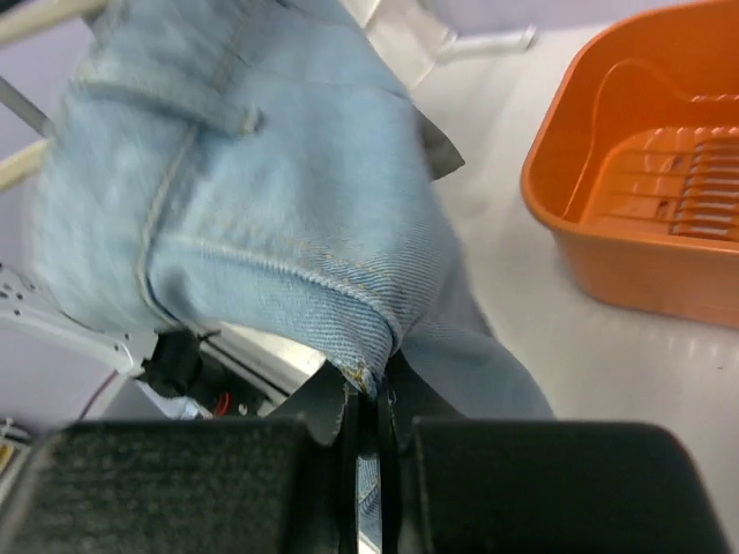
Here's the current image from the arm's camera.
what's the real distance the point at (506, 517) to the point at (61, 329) Just about 611 mm.
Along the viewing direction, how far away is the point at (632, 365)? I'd say 445 mm.
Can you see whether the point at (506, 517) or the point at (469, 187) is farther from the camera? Farther: the point at (469, 187)
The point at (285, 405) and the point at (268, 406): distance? ~596 mm
